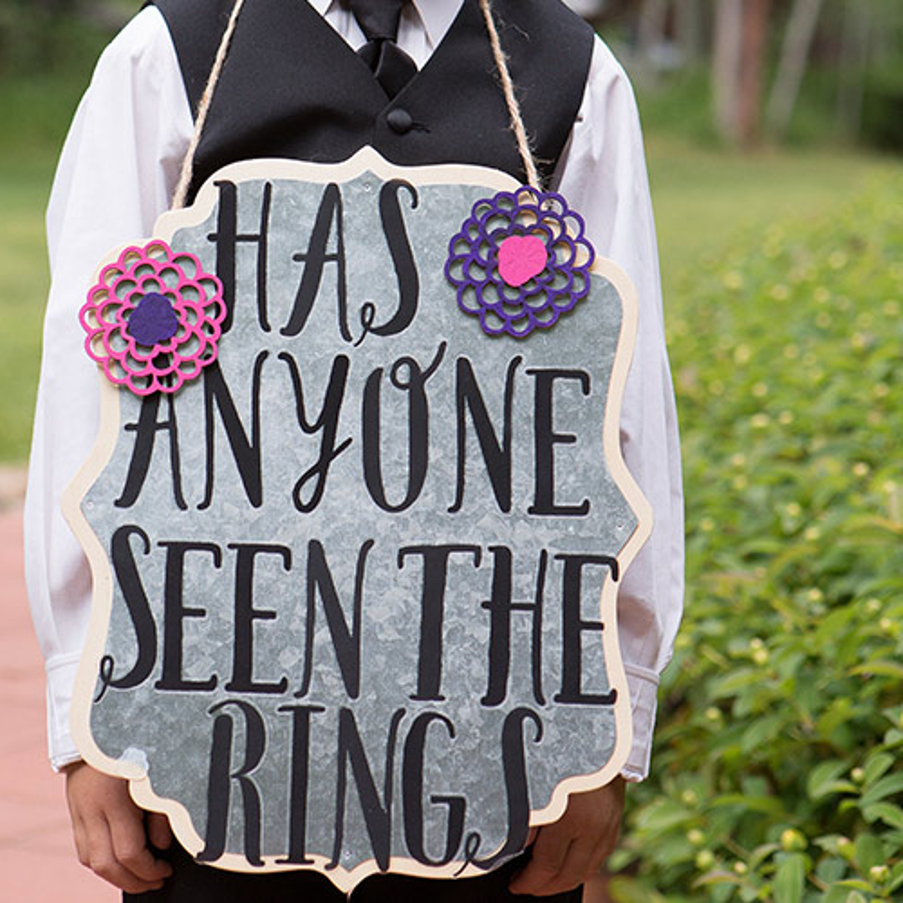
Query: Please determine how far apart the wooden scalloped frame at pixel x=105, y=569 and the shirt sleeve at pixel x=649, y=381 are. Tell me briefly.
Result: 0.33 meters
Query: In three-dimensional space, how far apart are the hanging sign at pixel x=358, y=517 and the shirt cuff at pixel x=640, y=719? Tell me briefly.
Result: Close to 0.21 meters.
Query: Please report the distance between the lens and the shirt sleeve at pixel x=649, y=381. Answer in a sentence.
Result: I'd say 1.35 meters.
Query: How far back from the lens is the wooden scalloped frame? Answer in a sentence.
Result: The camera is 1.26 meters from the wooden scalloped frame.
